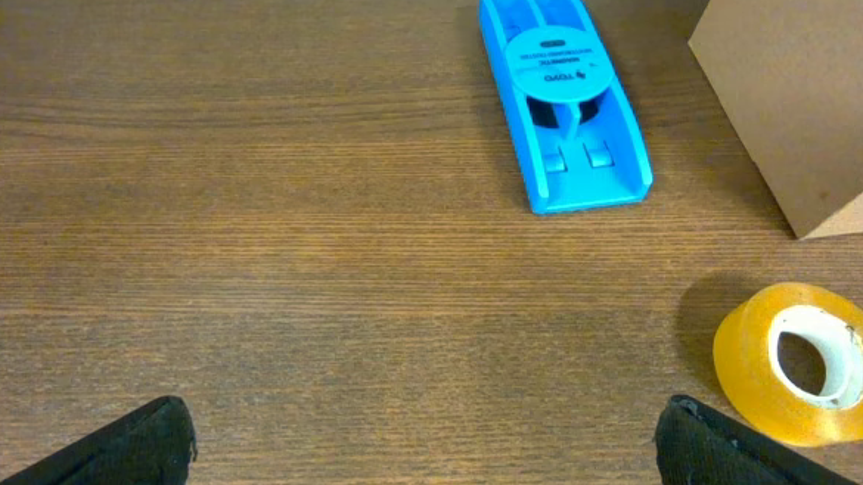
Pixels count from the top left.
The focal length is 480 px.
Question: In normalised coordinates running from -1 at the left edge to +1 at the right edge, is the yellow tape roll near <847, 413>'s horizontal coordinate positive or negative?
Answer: positive

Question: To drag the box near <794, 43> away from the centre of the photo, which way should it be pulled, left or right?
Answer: right

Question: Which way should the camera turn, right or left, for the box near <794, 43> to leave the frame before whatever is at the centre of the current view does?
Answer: left

